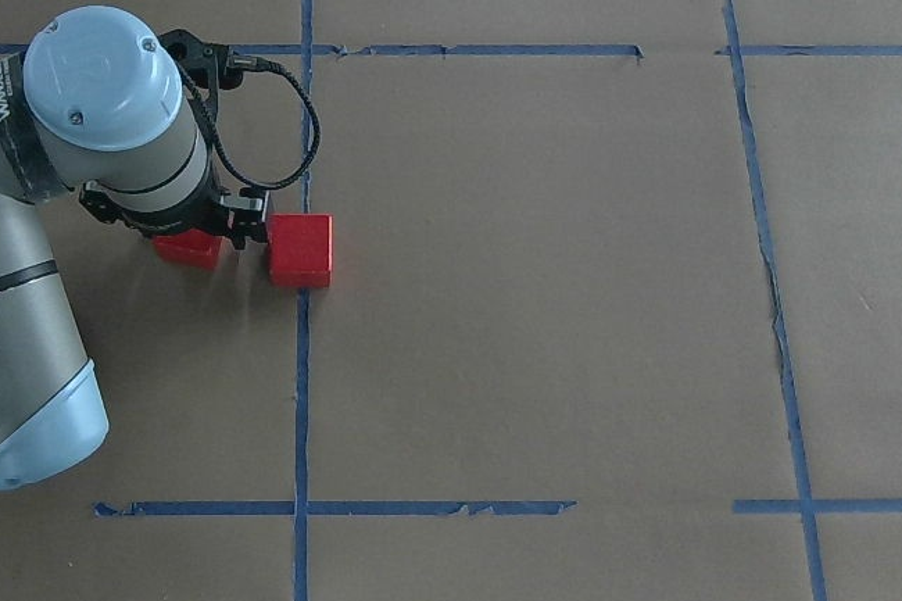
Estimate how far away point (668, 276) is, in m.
0.825
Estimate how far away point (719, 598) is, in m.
0.735
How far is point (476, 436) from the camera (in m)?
0.777
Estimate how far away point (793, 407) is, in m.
0.789
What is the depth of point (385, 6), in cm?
91.1
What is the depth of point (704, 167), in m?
0.858
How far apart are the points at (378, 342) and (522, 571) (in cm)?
20.5
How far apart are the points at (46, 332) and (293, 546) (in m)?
0.323
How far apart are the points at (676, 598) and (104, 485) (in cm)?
44.7
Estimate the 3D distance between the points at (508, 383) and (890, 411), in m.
0.311
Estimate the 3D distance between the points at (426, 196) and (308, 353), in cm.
17.2
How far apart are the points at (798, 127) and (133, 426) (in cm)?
63.6
